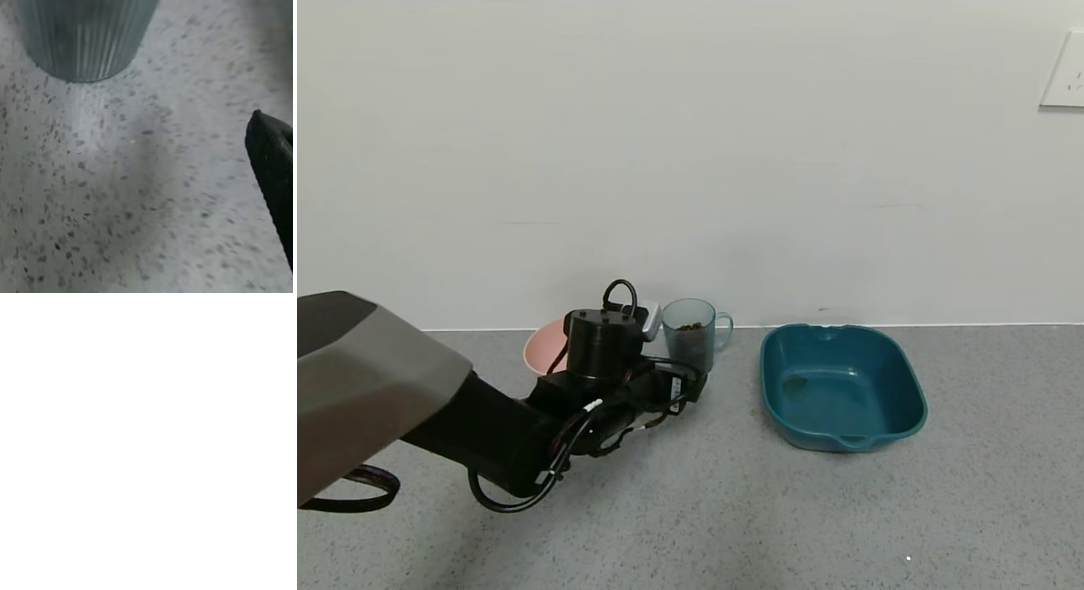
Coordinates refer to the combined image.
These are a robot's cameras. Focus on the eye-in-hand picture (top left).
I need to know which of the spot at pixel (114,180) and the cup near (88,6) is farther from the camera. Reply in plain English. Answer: The farther one is the spot at pixel (114,180).
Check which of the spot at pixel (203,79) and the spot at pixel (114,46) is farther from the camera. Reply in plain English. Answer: The spot at pixel (203,79) is further away.
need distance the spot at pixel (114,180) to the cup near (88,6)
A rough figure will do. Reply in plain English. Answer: The distance is about 9 centimetres.
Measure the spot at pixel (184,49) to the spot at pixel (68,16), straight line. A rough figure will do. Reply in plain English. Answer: Estimated: 9 centimetres.
